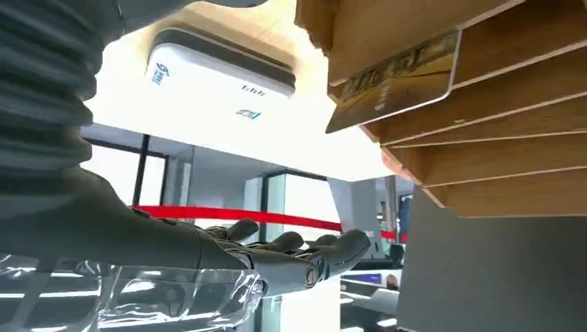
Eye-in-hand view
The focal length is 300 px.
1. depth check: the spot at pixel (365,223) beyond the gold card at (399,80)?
yes
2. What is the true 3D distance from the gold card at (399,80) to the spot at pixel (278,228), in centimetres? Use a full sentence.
The real-world distance between the gold card at (399,80) and the spot at pixel (278,228) is approximately 366.5 centimetres.
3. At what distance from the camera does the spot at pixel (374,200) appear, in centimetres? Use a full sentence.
The distance between the lens and the spot at pixel (374,200) is 162.1 centimetres.
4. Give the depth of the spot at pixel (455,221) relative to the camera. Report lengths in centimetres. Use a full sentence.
Seen from the camera, the spot at pixel (455,221) lies at a depth of 28.8 centimetres.
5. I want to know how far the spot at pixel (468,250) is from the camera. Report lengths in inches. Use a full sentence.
Seen from the camera, the spot at pixel (468,250) lies at a depth of 10.6 inches.
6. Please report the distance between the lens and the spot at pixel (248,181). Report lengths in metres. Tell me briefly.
The spot at pixel (248,181) sits 4.487 metres from the camera.
